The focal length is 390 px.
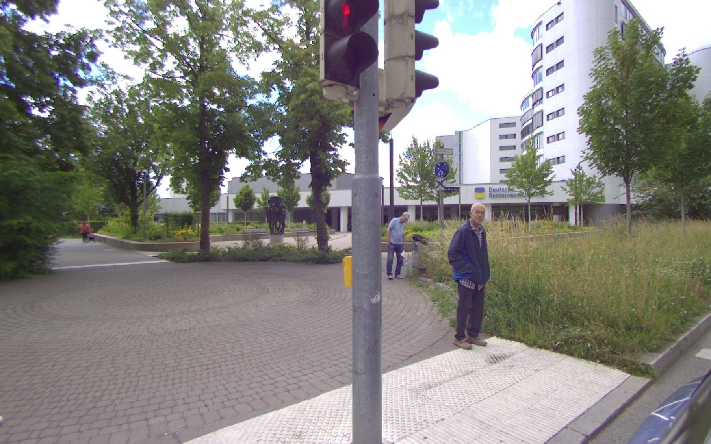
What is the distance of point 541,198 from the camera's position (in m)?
47.2

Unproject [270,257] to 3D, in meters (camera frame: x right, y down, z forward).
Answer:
(-3.15, 1.26, 14.39)

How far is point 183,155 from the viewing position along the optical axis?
1444 centimetres

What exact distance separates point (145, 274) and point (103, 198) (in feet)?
61.7

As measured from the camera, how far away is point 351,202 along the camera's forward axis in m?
55.0

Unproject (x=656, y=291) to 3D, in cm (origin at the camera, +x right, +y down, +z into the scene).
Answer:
(422, 93, 556)

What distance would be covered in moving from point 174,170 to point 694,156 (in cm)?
2129

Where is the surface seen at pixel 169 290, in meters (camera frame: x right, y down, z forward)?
(-3.94, 1.39, 8.23)

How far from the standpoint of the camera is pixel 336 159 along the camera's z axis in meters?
13.0

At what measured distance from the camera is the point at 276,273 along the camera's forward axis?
1092 centimetres

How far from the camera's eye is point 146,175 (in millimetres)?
25377

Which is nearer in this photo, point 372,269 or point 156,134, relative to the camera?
point 372,269

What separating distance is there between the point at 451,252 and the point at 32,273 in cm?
1123

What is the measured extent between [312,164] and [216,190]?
5261mm

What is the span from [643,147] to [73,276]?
53.3ft

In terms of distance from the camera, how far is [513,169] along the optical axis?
28279 mm

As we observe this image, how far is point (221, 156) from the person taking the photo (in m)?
16.8

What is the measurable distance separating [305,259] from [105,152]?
46.6 feet

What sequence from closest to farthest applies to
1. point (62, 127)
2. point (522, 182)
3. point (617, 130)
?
point (617, 130), point (62, 127), point (522, 182)

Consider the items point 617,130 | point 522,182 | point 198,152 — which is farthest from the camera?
point 522,182

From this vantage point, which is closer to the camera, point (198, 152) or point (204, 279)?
point (204, 279)

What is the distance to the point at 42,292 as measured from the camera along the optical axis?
26.2 ft

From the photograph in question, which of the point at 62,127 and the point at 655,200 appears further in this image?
the point at 655,200
